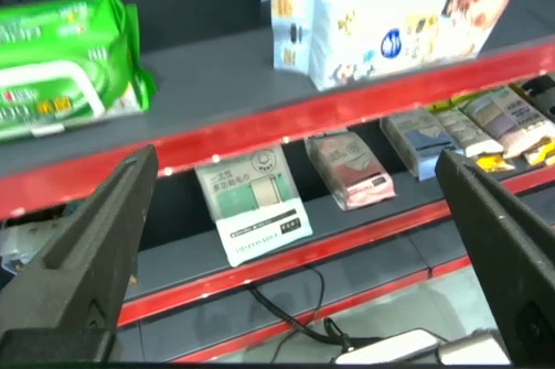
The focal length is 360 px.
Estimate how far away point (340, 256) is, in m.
1.15
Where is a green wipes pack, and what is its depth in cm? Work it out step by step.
Pixel: (31, 72)
Edge pixels: (22, 7), (42, 134)
Apparent span = sqrt((42 - 22)^2 + (134 - 7)^2) = 129 px
Physical span ≈ 11.6 cm
Depth = focal length * physical span / apparent span = 360 * 11.6 / 129 = 32.4 cm
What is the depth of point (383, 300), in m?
1.19
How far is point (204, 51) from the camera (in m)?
0.46
